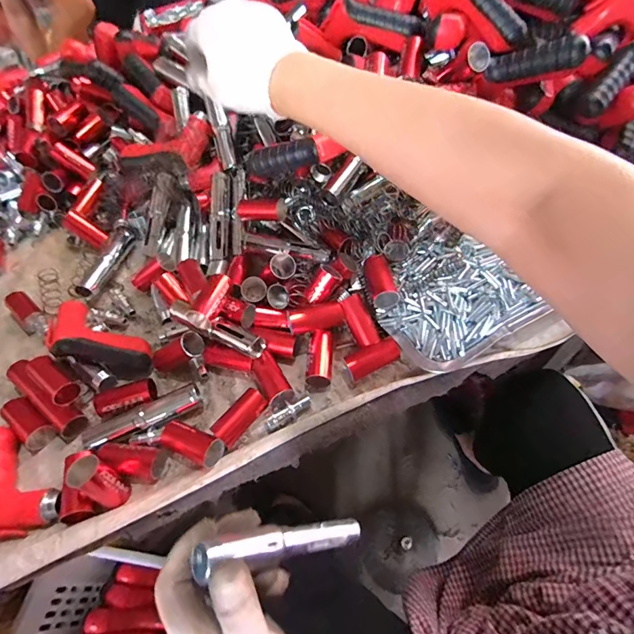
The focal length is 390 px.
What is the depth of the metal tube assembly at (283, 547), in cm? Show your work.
Edges: (190, 568), (357, 520)
True size: about 13.0 cm
Size in pixels = sqrt((357 - 190)^2 + (568 - 520)^2) = 174 px
Depth = focal length * true size / size in pixels = 390 * 13.0 / 174 = 29.1 cm
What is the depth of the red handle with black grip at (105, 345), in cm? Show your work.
Edges: (49, 325), (152, 362)
True size: about 13.3 cm
Size in pixels = sqrt((152 - 49)^2 + (362 - 325)^2) = 109 px
Depth = focal length * true size / size in pixels = 390 * 13.3 / 109 = 47.6 cm
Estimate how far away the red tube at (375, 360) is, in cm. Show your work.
Edges: (345, 372), (397, 344)
True size: about 6.7 cm
Size in pixels = sqrt((397 - 345)^2 + (372 - 344)^2) = 59 px
Depth = focal length * true size / size in pixels = 390 * 6.7 / 59 = 44.3 cm
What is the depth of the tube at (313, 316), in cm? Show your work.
Edges: (288, 323), (344, 312)
True size: about 6.7 cm
Size in pixels = sqrt((344 - 288)^2 + (323 - 312)^2) = 57 px
Depth = focal length * true size / size in pixels = 390 * 6.7 / 57 = 45.8 cm
